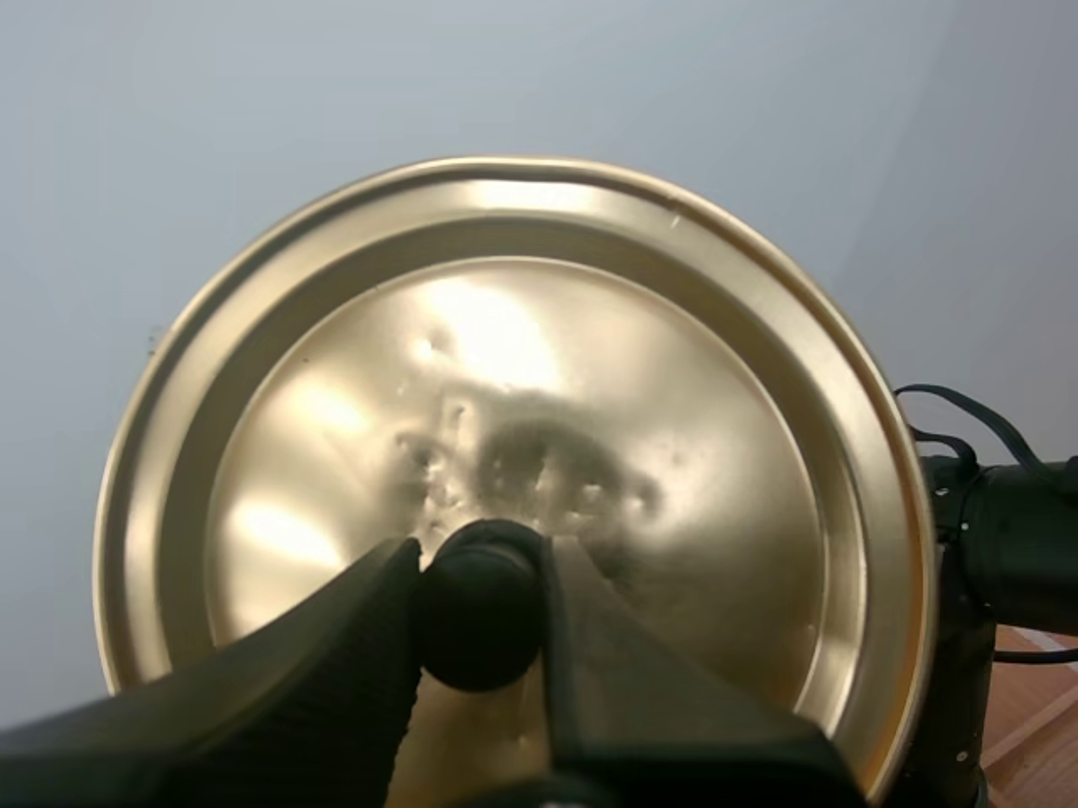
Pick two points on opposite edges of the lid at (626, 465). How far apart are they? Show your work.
Real span ≈ 16.4 cm
Opposite edges: (136, 393), (925, 509)
Apparent span = √((925 − 136)² + (509 − 393)²) = 797 px
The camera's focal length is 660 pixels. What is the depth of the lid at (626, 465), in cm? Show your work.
Depth = focal length × real span ÷ apparent span = 660 × 16.4 ÷ 797 = 13.6 cm
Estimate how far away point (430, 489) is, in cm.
14.5
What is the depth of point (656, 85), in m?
0.409
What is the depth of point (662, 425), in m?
0.141
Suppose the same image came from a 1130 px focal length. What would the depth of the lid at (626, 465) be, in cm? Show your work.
Depth = focal length × real span ÷ apparent span = 1130 × 16.4 ÷ 797 = 23.3 cm
